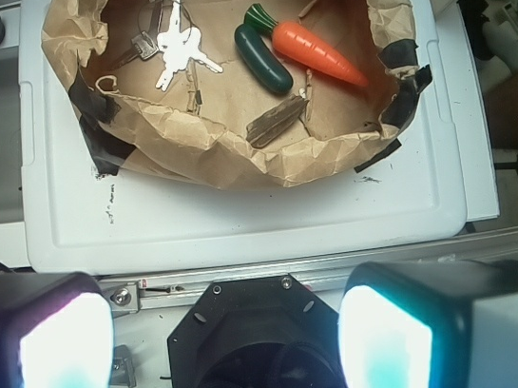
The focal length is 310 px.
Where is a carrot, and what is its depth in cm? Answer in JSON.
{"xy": [317, 53], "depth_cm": 27.5}
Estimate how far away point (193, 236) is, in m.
0.28
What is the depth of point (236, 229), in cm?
28.3
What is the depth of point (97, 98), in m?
0.19
